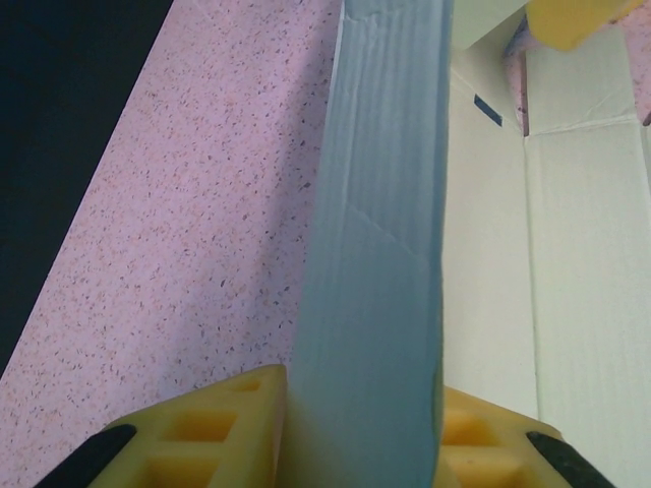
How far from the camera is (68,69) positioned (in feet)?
0.99

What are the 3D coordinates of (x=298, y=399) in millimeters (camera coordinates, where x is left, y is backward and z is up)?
(5, -67, -26)

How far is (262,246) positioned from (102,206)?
0.17m

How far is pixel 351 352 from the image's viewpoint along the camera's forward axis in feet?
0.20

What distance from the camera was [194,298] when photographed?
0.23 meters

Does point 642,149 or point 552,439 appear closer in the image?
point 552,439

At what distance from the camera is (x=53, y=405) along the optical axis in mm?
257

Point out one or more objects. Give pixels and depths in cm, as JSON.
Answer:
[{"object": "flat base panel", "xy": [580, 305], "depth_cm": 13.8}]

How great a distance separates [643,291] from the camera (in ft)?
0.43

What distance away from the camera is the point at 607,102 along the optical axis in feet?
0.50

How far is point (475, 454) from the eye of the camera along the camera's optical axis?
5.7 cm

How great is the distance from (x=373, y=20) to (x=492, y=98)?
0.328ft

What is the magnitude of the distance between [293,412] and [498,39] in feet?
0.56

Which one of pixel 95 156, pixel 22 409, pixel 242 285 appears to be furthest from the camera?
pixel 95 156

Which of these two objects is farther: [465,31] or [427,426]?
[465,31]

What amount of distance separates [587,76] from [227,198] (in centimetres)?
18.9

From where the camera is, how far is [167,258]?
249 mm

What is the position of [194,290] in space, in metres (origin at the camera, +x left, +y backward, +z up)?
(0.076, -0.229, -0.027)
